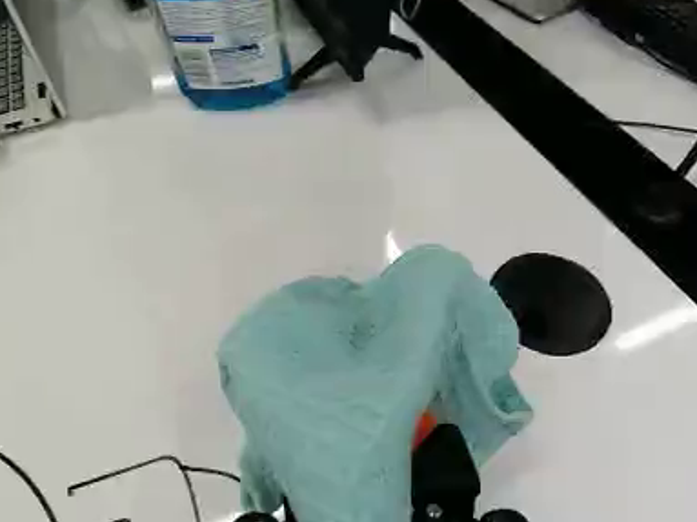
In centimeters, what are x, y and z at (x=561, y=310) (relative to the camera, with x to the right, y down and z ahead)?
(15.4, 3.5, 30.3)

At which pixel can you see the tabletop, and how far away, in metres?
(148, 286), 0.338 metres

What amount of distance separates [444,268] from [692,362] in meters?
0.23

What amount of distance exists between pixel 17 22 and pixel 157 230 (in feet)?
0.66

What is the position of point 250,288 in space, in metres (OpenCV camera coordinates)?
(-0.073, 0.022, 0.332)

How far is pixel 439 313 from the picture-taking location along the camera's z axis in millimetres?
152

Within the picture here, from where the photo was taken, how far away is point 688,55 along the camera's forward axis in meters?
0.47

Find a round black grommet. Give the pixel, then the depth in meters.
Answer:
[554,304], 0.307 meters

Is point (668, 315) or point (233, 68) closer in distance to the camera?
point (668, 315)

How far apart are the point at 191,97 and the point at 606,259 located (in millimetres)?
410

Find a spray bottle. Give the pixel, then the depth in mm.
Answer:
[221, 13], 414 mm

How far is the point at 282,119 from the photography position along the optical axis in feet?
1.52

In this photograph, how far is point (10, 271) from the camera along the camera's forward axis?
353 mm

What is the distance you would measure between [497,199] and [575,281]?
0.331 feet

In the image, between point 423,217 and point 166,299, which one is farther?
point 423,217

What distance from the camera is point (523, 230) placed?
14.06 inches

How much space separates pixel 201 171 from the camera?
0.42 m

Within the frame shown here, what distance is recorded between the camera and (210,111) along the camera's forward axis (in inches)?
18.73

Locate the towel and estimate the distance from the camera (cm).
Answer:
(353,384), 13.1 cm

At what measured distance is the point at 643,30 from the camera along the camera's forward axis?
0.51m

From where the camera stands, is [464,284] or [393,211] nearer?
[464,284]
